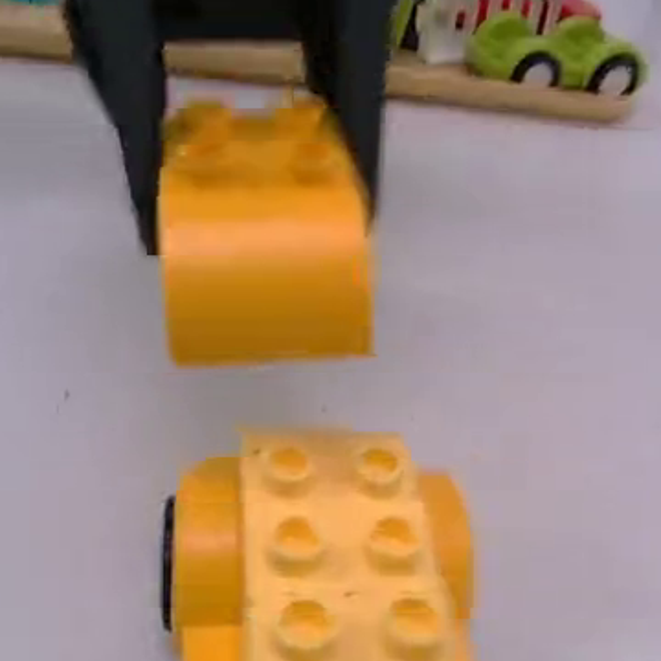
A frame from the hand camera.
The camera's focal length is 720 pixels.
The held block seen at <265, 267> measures 3.2 centimeters across.
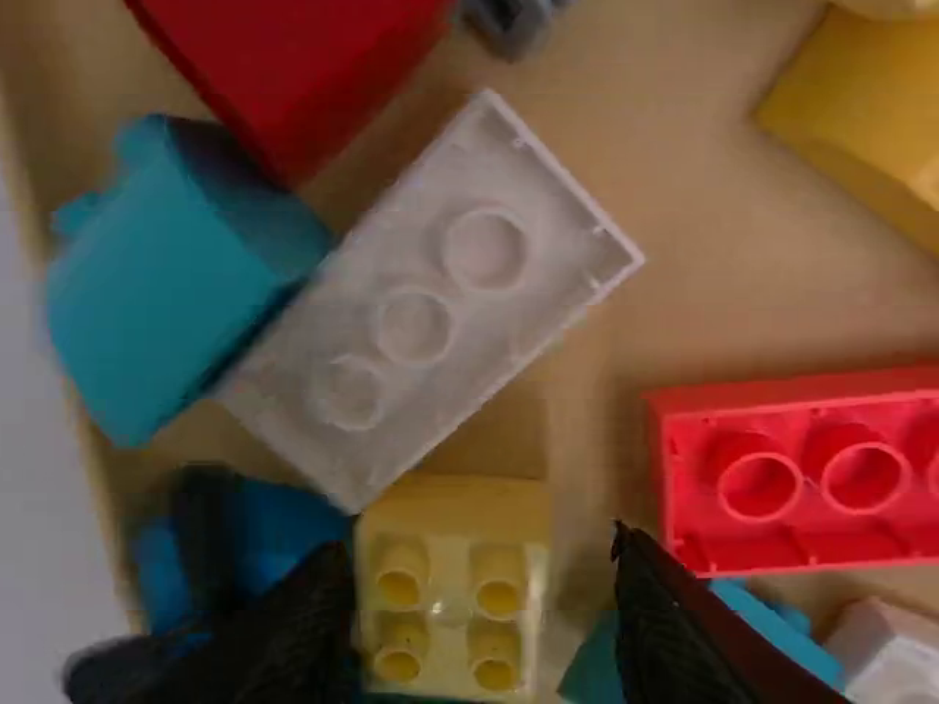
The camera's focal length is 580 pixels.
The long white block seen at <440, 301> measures 3.3 centimeters across.
